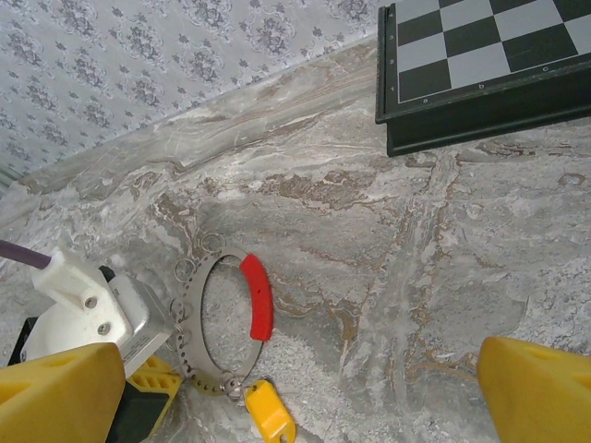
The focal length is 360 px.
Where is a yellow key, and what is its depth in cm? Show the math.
Location: (270, 413)
Edges: (253, 423), (285, 406)
Size in pixels = √((285 − 253)² + (423 − 406)²) = 36 px
Real size ≈ 2.4 cm
Distance from the camera = focal length × real size ÷ size in pixels = 360 × 2.4 ÷ 36 = 24.0 cm
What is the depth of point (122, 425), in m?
0.219
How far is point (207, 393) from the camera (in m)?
0.269
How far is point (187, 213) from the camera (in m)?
0.405
